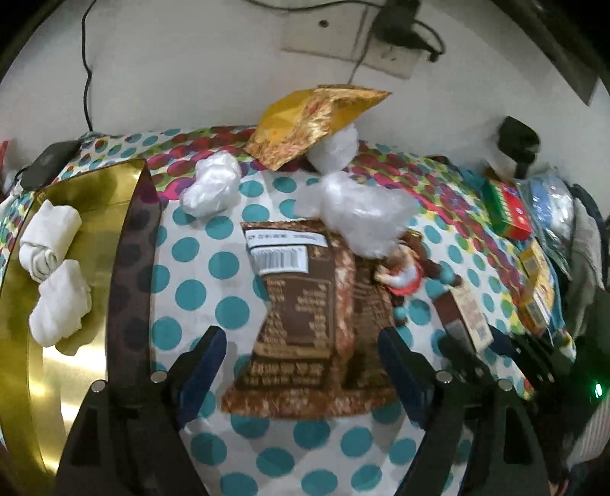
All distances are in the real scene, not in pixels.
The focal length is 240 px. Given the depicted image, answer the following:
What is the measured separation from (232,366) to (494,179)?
1.651 ft

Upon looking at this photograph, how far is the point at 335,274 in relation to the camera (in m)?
0.124

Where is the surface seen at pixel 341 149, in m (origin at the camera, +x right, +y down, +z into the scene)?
(0.041, -0.116, 0.216)

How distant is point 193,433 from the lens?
110mm

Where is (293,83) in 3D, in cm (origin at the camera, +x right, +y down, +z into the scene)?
(-0.9, -22.8, 23.2)

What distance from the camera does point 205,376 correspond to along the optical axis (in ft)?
0.277

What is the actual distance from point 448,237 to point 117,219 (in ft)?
1.155

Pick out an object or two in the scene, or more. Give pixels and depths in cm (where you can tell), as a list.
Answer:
- gold tin tray (57, 382)
- gold foil pouch (313, 118): 16.8 cm
- brown snack bag (305, 313): 11.1 cm
- white wad (212, 185): 17.0 cm
- clear plastic bag (362, 214)

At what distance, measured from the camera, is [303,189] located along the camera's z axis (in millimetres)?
229

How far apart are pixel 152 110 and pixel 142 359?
1.056 ft

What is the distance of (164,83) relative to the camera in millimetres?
200

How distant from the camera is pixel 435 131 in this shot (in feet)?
0.932

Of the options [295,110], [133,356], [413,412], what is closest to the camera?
[413,412]

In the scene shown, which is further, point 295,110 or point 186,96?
point 186,96

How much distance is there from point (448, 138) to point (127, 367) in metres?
0.478

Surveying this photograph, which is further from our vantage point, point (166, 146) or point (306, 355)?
point (166, 146)

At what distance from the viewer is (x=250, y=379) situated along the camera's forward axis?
0.358 feet

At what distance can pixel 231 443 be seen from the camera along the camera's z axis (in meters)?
0.112
